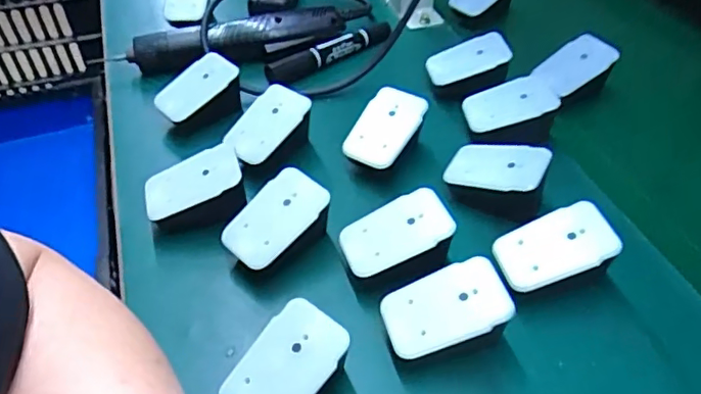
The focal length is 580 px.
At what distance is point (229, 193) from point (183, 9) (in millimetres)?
274

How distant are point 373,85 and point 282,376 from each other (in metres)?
0.288

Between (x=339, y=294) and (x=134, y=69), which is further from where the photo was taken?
(x=134, y=69)

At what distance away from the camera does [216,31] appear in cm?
55.0

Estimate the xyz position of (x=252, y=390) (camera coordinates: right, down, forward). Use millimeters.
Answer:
(-50, 100, 300)

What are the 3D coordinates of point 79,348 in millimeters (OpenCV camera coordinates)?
(-111, 62, 238)

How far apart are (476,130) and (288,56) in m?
0.191

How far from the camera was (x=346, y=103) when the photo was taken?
50.7 centimetres

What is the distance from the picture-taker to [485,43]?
50.3 cm

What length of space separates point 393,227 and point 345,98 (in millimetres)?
181

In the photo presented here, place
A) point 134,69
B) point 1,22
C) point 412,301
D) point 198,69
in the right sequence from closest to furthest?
1. point 412,301
2. point 198,69
3. point 134,69
4. point 1,22

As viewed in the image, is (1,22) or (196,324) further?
(1,22)

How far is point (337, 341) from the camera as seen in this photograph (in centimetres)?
30.2

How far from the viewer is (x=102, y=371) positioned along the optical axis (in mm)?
233

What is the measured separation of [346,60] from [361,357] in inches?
11.98

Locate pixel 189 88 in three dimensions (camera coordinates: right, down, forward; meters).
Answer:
(-0.133, -0.090, 0.479)

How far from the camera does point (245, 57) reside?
543 mm

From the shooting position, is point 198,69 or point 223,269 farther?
point 198,69

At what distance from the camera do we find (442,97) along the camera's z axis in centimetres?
49.3

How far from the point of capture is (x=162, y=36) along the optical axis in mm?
533

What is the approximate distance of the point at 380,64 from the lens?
51.8cm

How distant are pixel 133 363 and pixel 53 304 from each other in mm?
45

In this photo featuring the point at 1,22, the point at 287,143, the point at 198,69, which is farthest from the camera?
the point at 1,22
